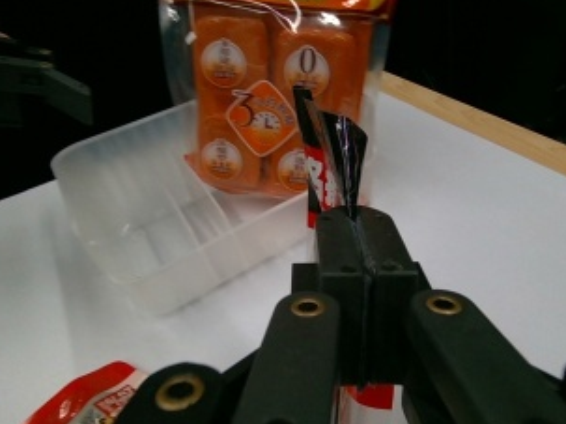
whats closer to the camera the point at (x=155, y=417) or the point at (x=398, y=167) the point at (x=155, y=417)
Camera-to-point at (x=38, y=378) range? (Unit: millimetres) about 288 mm
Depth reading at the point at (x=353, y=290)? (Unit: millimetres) about 78 mm
